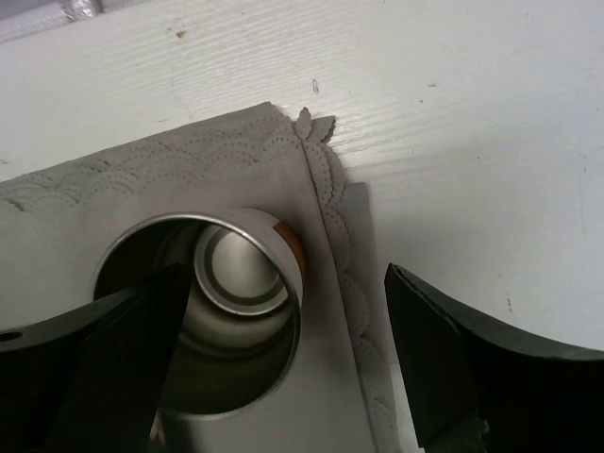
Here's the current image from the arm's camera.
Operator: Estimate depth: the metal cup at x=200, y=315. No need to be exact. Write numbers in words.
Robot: One hundred ninety millimetres.
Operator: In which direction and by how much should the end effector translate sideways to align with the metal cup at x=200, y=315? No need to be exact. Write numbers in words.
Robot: Forty-six millimetres left.
